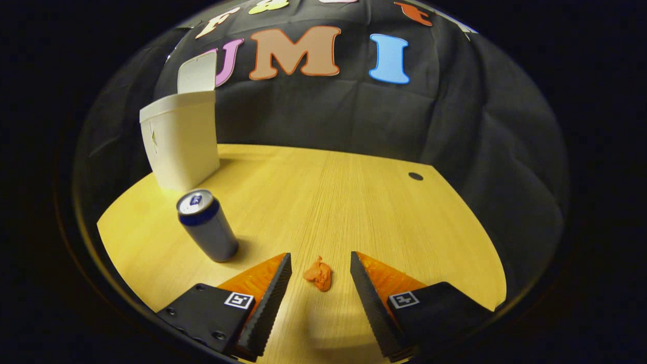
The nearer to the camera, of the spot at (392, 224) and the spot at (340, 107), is the spot at (392, 224).
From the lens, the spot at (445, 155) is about 672 millimeters away.
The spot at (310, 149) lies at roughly 716 millimeters from the camera.
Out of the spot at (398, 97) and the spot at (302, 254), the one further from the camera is the spot at (398, 97).
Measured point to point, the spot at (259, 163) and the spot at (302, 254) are 406 millimeters apart.
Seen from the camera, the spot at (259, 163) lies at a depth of 537 millimeters.
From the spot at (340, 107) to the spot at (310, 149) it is 240 millimeters.
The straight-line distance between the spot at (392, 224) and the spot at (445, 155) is 639 millimeters.
